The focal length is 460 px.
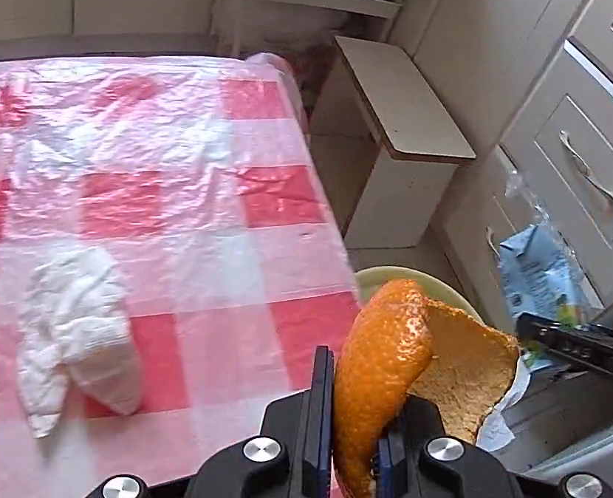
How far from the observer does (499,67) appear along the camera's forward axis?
2.240ft

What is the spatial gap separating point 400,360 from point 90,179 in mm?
272

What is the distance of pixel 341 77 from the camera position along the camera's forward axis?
918mm

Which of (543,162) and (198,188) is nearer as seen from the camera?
(198,188)

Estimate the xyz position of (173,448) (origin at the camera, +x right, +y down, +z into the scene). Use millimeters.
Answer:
(-66, 97, 201)

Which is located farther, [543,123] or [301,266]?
[543,123]

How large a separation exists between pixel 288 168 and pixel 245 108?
0.255 feet

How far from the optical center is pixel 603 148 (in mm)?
511

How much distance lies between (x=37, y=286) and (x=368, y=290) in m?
0.394

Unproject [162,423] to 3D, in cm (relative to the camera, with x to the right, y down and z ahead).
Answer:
(-7.3, 8.6, 20.8)

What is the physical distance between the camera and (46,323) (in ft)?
0.715

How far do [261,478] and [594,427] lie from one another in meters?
0.979

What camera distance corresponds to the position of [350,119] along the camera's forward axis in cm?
102.5

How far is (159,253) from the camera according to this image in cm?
26.9

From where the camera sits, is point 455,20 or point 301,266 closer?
point 301,266

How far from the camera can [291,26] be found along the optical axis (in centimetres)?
93.4

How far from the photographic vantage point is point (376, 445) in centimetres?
8.9
